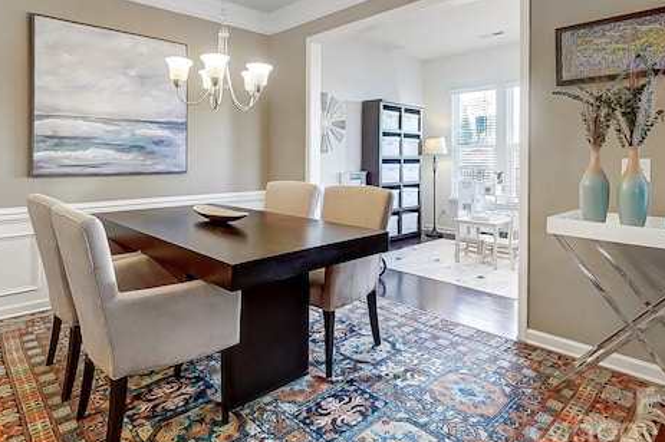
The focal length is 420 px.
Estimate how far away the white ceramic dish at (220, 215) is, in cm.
244.1
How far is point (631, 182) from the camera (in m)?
1.880
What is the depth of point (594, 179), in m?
1.987
